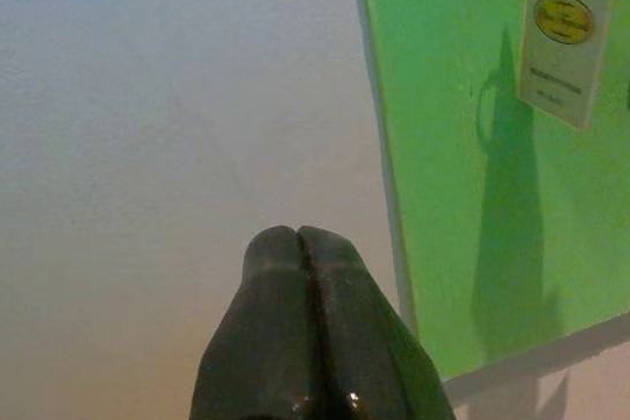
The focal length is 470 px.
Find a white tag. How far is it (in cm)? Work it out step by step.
Pixel: (564, 26)
Edges: (524, 21), (605, 34)
Size in the image = √((605 − 524)² + (34 − 21)²) = 82 px
Physical size ≈ 4.1 cm
Distance = focal length × physical size ÷ size in the image = 470 × 4.1 ÷ 82 = 23.5 cm
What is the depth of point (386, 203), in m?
0.291
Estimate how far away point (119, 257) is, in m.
0.276
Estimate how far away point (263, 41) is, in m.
0.239
